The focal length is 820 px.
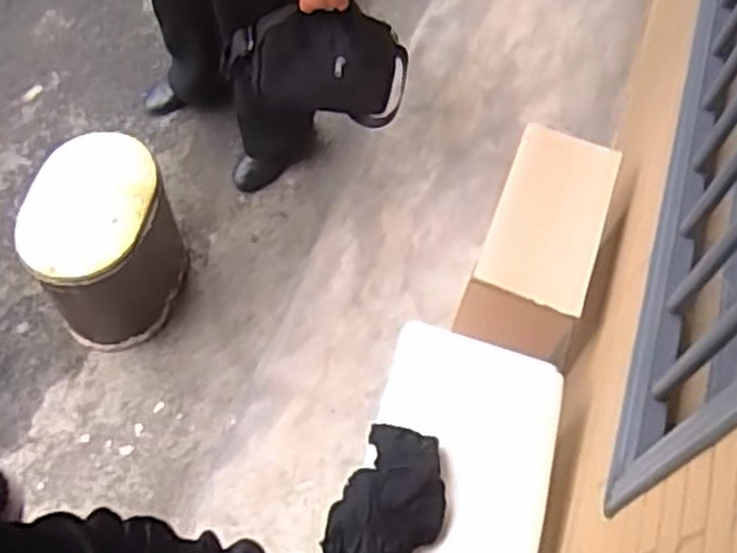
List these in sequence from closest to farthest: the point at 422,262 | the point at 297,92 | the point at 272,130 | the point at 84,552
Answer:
the point at 84,552 → the point at 297,92 → the point at 422,262 → the point at 272,130

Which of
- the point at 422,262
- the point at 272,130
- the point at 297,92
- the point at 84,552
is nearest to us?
the point at 84,552

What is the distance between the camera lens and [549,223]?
134.6 centimetres

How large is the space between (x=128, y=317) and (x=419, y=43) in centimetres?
93.2

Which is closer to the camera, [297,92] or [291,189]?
[297,92]

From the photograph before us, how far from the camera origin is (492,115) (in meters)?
1.831

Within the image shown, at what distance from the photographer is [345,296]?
1.627m

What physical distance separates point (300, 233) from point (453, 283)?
422 millimetres

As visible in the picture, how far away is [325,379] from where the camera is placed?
1558 mm

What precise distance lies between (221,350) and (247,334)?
6.1 centimetres

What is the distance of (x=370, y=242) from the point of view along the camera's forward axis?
5.538ft

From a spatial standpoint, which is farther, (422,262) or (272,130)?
(272,130)

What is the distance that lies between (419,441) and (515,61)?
1.161 meters

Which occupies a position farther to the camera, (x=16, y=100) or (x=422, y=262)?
(x=16, y=100)

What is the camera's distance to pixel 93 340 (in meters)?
1.703

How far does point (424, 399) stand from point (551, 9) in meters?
1.226

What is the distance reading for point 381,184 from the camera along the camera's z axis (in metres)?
1.758

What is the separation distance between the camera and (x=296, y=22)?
4.537ft

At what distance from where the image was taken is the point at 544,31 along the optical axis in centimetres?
202.7

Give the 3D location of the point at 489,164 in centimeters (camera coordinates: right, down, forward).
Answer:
(26.3, -24.9, 180.1)

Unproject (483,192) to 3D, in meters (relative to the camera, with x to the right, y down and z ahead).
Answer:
(0.252, -0.189, 1.817)

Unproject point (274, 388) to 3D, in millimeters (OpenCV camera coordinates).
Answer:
(-174, 196, 1541)

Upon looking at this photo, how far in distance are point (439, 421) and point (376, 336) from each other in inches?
16.24
